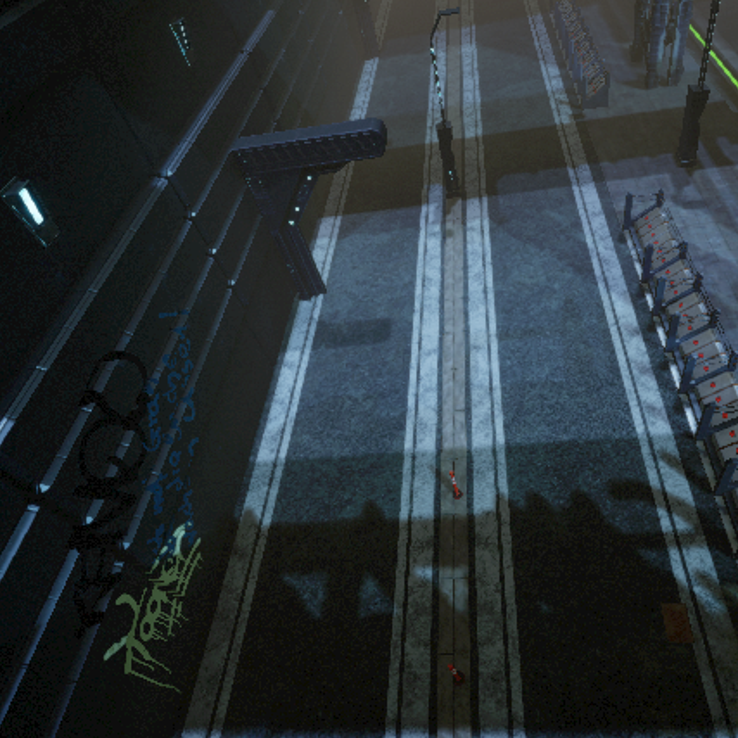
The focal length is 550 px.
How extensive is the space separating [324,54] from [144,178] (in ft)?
45.8

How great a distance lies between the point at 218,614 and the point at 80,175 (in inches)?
323

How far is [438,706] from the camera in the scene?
9339mm

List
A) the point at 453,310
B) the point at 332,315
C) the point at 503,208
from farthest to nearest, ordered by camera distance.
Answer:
the point at 503,208 > the point at 332,315 > the point at 453,310

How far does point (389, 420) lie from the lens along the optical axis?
518 inches

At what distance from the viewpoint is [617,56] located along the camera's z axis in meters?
22.1

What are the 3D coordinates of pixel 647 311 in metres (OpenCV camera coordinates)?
(7.05, -1.45, 13.13)

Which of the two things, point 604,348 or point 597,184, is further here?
point 597,184

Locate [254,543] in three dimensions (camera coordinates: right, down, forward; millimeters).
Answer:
(-2267, 3558, 12141)

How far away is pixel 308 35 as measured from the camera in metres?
19.2

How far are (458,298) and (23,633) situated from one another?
1135 cm

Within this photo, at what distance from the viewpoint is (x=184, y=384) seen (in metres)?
10.8

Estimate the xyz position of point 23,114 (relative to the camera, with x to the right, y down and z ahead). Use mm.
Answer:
(-4667, -3514, 7991)

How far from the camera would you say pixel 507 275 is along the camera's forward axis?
15220 millimetres

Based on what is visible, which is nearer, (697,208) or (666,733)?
(666,733)

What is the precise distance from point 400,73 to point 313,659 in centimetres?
2497

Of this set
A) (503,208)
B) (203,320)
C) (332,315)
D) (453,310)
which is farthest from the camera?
(503,208)

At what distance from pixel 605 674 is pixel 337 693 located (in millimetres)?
4465

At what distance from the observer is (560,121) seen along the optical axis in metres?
19.7

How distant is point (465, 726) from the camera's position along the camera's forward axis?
9.05 meters

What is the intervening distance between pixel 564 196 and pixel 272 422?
11351mm

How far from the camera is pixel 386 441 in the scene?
12.8 meters
